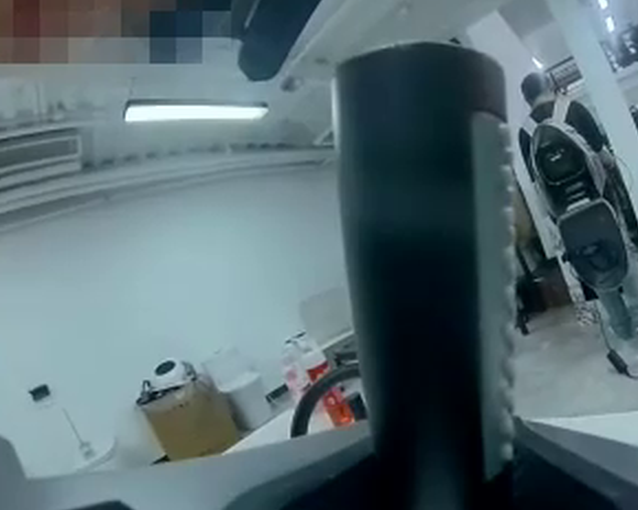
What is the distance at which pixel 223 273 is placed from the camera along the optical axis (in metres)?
3.920

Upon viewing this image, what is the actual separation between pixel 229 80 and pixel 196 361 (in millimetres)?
2681

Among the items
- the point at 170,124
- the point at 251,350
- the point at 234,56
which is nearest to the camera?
the point at 234,56

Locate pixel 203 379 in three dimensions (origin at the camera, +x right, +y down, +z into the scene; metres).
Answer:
(-1.026, 1.026, 2.918)

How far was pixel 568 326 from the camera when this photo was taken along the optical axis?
5.998 feet

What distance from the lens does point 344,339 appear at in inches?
120.40

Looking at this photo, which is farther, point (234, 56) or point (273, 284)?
point (273, 284)

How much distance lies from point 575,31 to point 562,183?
58.60 inches

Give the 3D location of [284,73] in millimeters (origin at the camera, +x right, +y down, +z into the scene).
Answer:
(-387, -1580, 2896)

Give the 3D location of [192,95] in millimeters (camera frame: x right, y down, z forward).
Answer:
(-1222, -1400, 3046)

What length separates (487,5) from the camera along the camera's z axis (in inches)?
85.50

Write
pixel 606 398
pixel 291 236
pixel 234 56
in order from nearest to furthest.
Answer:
pixel 606 398, pixel 234 56, pixel 291 236

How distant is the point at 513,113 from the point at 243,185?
3.202m

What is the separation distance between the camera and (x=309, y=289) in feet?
14.284

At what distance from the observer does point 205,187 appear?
13.261 feet

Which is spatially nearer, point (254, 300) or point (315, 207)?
point (254, 300)

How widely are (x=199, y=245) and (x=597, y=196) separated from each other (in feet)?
12.280

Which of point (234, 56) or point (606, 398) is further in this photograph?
point (234, 56)

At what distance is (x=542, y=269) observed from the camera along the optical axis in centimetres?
244.0

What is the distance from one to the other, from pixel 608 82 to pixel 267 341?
4.123 meters

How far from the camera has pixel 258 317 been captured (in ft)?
13.029

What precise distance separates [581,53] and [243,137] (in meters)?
3.670

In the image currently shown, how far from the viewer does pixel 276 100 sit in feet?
11.564
